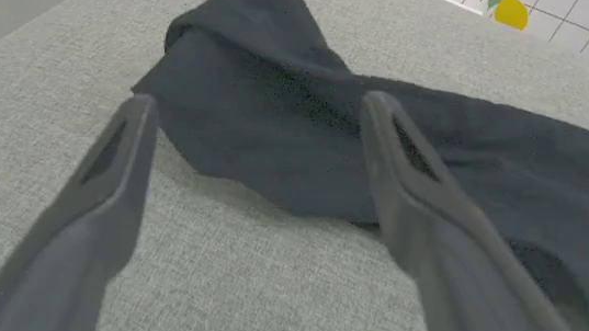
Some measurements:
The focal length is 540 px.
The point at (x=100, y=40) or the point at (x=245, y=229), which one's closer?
point at (x=245, y=229)
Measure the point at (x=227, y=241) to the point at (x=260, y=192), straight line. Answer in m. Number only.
0.026
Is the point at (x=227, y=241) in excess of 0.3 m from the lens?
no
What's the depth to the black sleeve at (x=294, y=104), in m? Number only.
0.238
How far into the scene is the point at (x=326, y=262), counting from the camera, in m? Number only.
0.223
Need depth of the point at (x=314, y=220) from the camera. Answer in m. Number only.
0.235
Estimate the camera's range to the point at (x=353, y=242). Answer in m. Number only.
0.231
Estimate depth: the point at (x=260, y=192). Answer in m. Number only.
0.232
